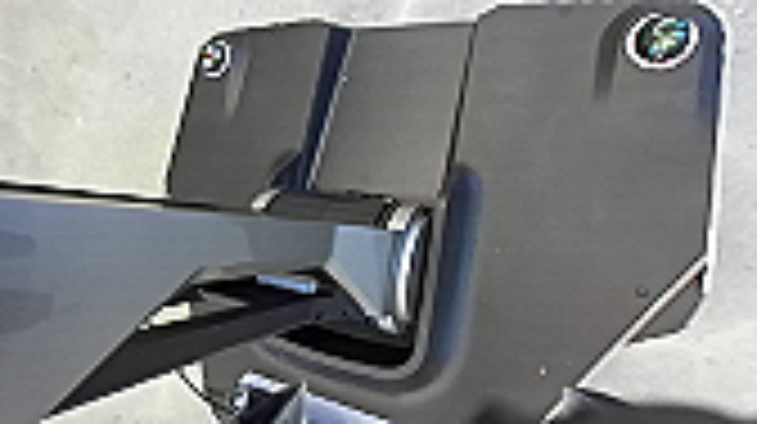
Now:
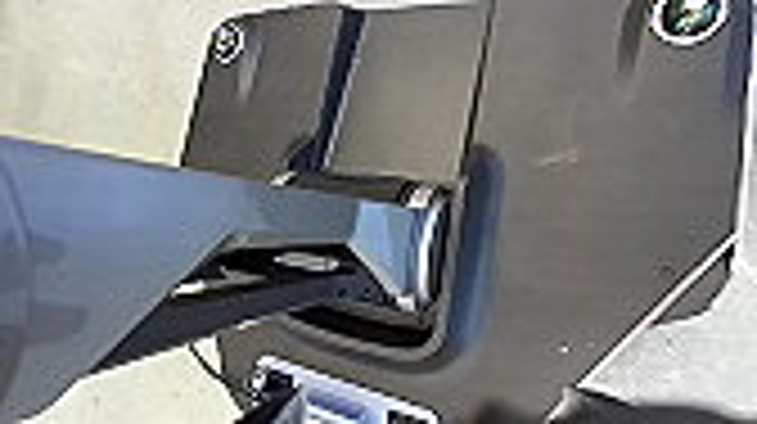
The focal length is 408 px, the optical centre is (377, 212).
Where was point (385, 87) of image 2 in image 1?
[370, 105]
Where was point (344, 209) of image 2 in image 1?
[320, 234]
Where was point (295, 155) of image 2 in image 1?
[281, 171]
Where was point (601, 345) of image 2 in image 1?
[579, 363]
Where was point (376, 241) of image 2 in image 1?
[354, 263]
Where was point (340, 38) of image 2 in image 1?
[326, 54]
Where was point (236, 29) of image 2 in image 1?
[222, 45]
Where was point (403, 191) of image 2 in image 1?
[381, 214]
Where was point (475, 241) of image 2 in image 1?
[456, 260]
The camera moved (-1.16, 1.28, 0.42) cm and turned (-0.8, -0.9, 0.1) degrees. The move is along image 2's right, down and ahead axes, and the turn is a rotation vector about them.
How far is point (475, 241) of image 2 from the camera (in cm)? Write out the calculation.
Match in image 1: (456, 260)
Lens distortion: small
Corrected for the turn = (456, 260) rotated by (0.8, 0.9, -0.1) degrees = (463, 254)
Parallax in y = 254 - 241 = 13 px
Pixels from centre = 254 - 212 = 42 px
Depth = (focal length · move down - pixels from centre · move ahead) / parallax = (408 · 1.28 - 42 · 0.42) / 13 = (522.24 - 17.64) / 13 = 504.6 / 13 = 38.8 cm
